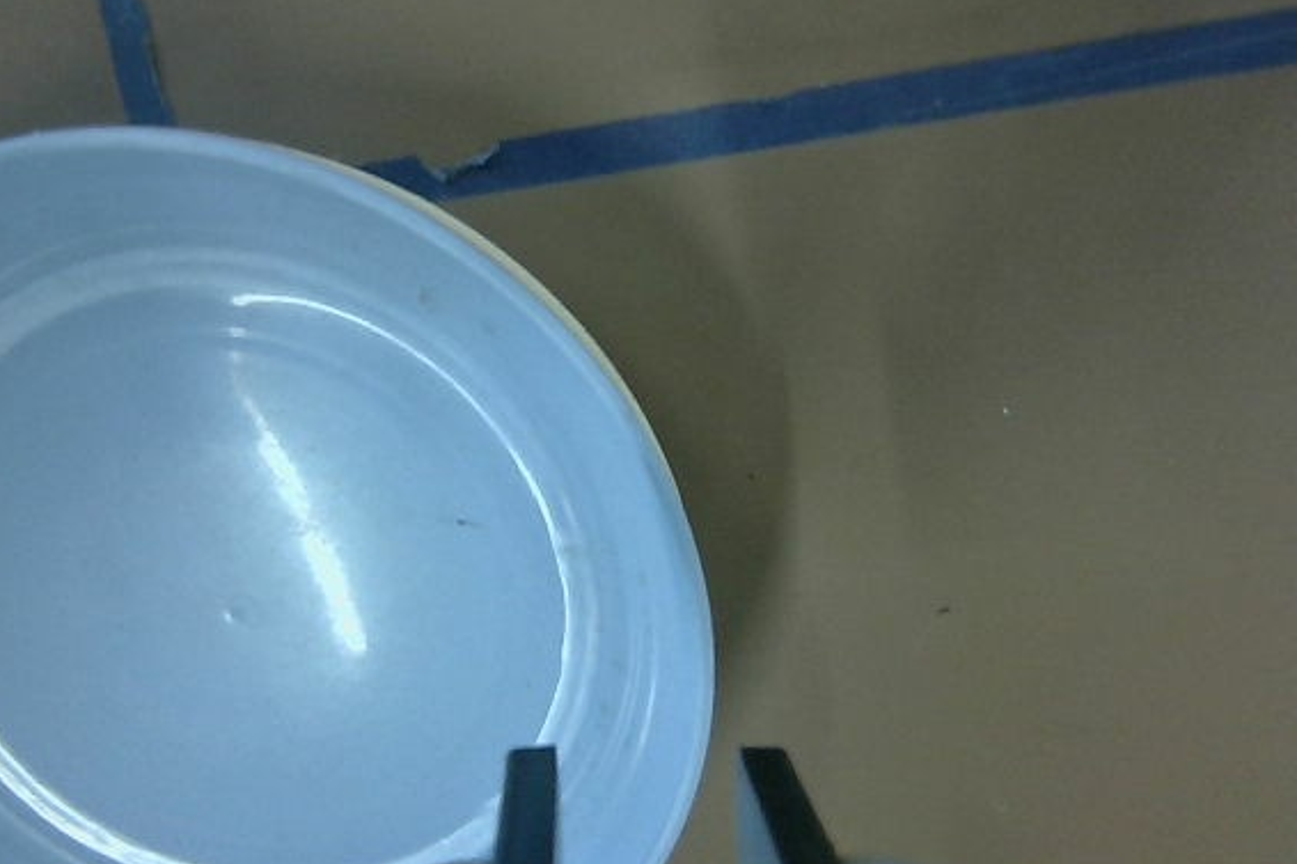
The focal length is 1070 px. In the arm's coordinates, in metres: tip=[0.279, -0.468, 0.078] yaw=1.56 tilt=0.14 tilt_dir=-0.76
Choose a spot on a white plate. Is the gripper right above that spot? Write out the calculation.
White plate: at (250, 512)
Going straight down, the gripper lands at: (653, 671)
Error right in the image ≈ -0.087 m
Error up in the image ≈ 0.027 m
Image right, in the arm's axes = (cos(yaw), sin(yaw)) = (cos(1.56), sin(1.56)) = (0.011, 1.000)
Image up, in the arm's axes = (-sin(yaw), cos(yaw)) = (-1.000, 0.011)
Move = error right * image right + error up * image up = -0.087 * (0.011, 1.000) + 0.027 * (-1.000, 0.011) = (-0.028, -0.087) m
New position = tip + move = (0.279, -0.468) + (-0.028, -0.087) = (0.251, -0.555) m
Length of the move = sqrt((-0.028)^2 + (-0.087)^2) = 0.091 m
Lined up (within 0.02 m)? 0.091 >= 0.02, so no
